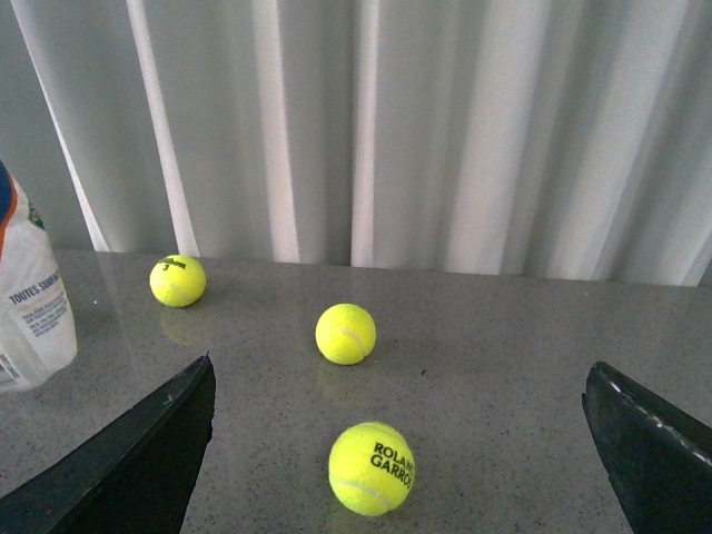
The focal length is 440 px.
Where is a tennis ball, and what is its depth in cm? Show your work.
Position in the image: (372, 464)
Edges: (332, 488), (409, 449)
Apparent span = √((409 − 332)² + (488 − 449)²) = 86 px
Actual span ≈ 6.7 cm
Distance from the camera = focal length × actual span ÷ apparent span = 440 × 6.7 ÷ 86 = 34.3 cm
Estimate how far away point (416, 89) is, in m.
0.57
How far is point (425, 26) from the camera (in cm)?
53.7
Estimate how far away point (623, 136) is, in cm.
57.4
